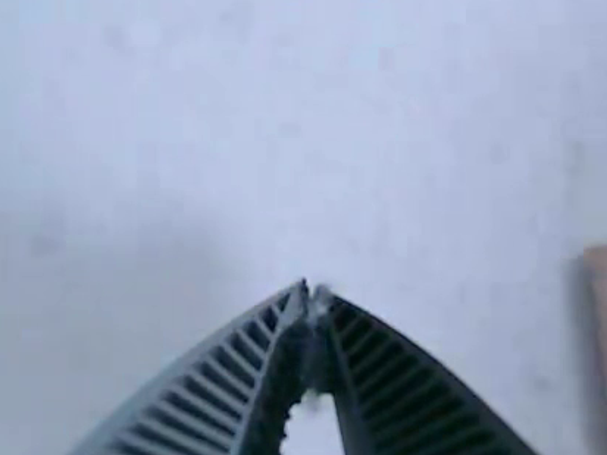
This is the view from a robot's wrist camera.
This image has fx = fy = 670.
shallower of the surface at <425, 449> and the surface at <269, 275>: surface at <425, 449>
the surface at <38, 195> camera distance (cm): 15.0
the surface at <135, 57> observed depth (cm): 15.1
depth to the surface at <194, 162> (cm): 15.0
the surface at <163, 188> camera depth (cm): 15.0
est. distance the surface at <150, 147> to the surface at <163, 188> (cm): 1.0
